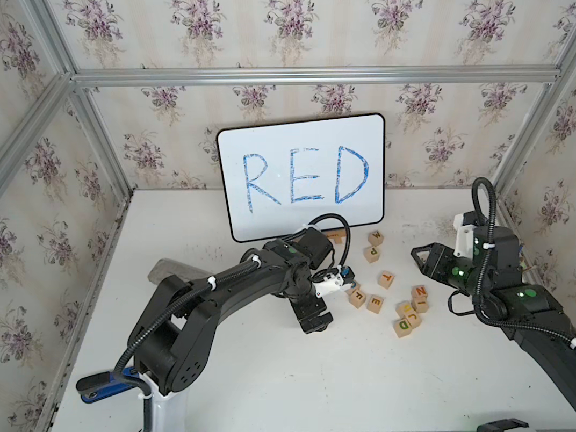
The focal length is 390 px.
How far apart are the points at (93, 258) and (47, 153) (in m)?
0.316
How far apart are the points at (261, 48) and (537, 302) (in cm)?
78.9
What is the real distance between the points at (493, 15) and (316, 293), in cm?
74.5
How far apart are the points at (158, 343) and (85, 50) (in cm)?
77.2
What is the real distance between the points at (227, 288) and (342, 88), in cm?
69.3
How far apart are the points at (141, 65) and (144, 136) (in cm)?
21.4
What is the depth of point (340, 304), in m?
0.976
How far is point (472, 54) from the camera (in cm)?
96.3
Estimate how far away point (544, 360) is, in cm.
51.9
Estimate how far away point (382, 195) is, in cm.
105.3
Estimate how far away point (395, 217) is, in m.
1.164
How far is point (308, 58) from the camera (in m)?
0.960
